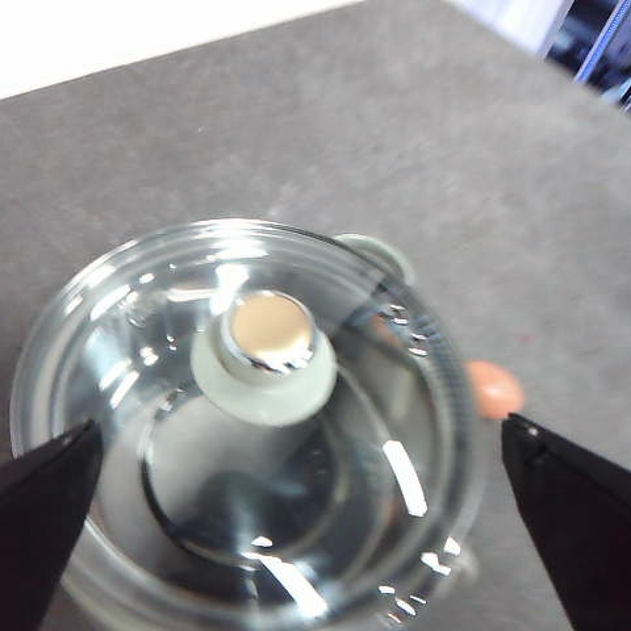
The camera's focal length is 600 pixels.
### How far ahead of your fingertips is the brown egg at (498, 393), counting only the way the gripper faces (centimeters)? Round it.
30 cm.

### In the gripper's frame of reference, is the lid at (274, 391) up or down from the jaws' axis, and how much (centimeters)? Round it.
Down 6 cm.

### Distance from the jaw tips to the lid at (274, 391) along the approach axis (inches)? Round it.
5 in.

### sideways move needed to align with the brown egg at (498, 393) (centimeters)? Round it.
Right 15 cm.

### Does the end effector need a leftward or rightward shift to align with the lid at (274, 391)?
Left.

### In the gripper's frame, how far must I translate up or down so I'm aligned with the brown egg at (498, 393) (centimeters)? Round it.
Down 15 cm.

